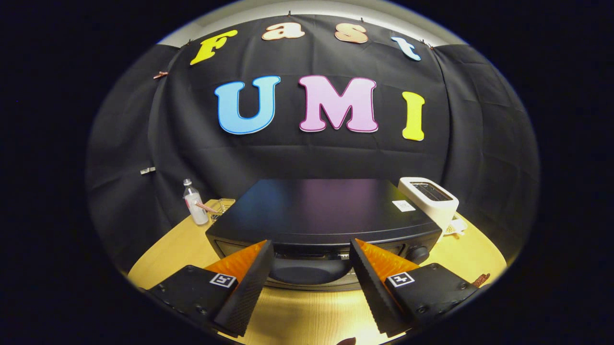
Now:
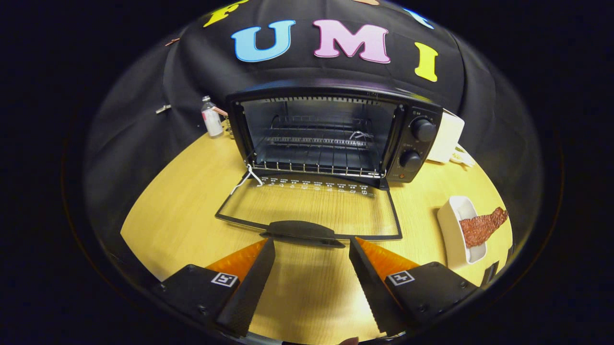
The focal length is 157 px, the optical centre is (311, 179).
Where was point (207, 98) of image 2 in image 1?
[188, 183]
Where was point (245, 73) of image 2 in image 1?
[228, 146]
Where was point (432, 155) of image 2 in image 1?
hidden
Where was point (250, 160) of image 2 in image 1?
hidden
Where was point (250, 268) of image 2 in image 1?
on the gripper
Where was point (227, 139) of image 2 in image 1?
hidden
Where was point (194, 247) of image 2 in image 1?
out of view
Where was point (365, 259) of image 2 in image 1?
on the gripper
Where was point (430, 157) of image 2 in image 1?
hidden
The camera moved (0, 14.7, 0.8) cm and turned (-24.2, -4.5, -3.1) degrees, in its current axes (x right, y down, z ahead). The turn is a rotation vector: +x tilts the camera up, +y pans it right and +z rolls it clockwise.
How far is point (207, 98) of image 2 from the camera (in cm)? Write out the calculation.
Same point in image 1: (188, 183)
Lens distortion: too large to triangulate
Depth by eye: about 38.2 cm
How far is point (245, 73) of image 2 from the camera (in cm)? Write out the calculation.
Same point in image 1: (228, 146)
Lens distortion: too large to triangulate
Depth by eye: about 53.0 cm
